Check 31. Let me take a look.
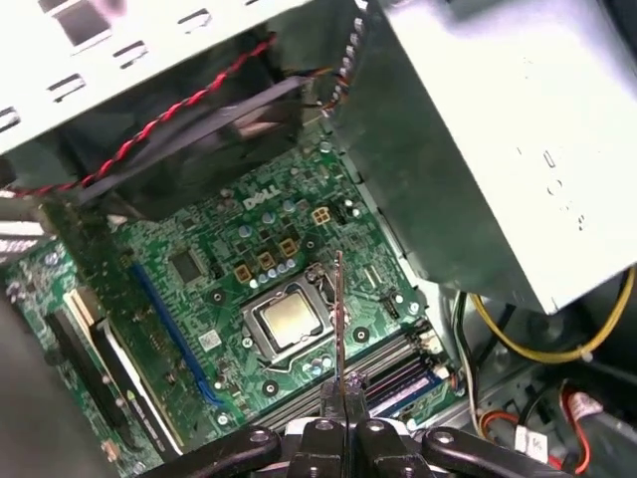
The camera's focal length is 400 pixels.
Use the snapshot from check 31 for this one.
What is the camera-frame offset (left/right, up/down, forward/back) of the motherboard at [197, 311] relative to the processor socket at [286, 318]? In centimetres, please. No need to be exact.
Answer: left: 6 cm, up: 1 cm, forward: 0 cm
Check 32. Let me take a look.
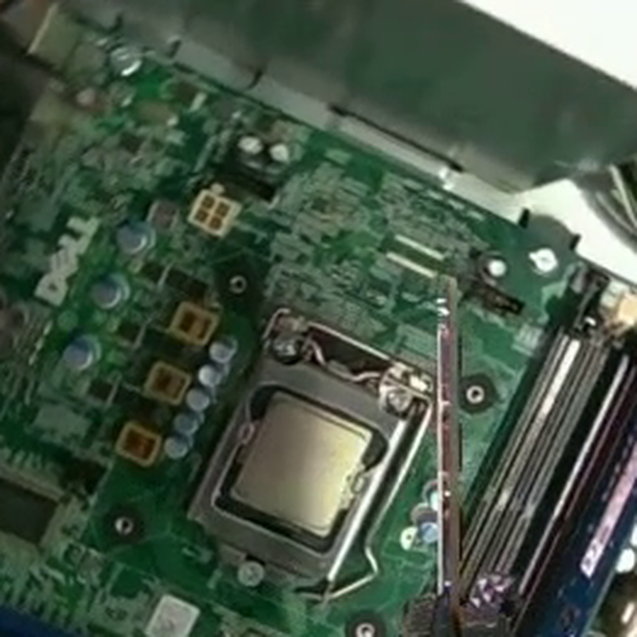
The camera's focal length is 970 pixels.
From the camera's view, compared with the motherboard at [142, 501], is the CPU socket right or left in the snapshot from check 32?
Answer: right
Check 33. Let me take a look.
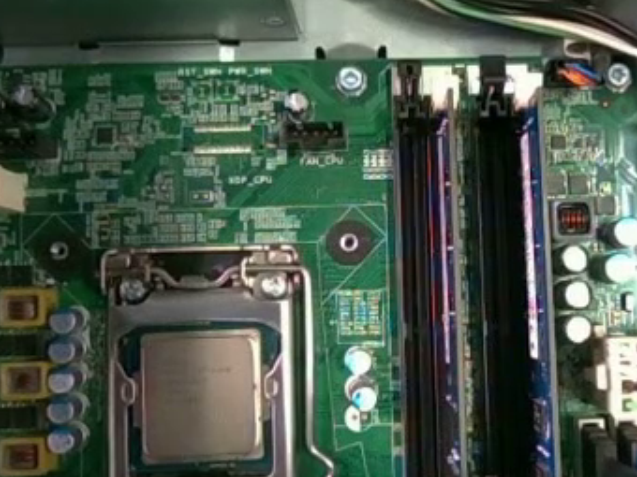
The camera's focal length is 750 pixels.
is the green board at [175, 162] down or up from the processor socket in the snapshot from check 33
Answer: up
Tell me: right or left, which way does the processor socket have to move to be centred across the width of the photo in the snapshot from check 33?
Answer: right
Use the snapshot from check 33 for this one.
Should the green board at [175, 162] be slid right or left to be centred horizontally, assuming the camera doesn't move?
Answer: right
